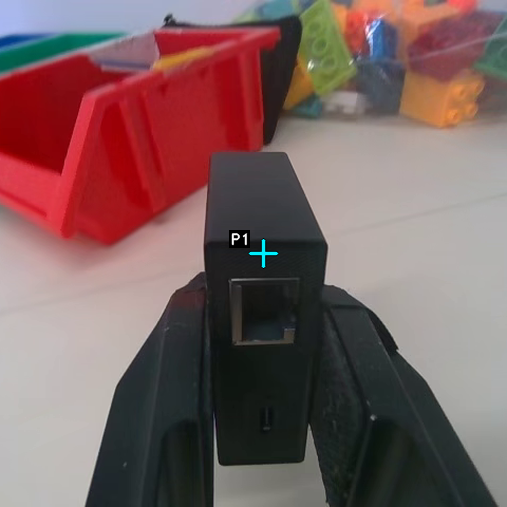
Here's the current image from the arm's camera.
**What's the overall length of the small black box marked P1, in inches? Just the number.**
3

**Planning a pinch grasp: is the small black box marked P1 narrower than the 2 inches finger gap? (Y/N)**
Y

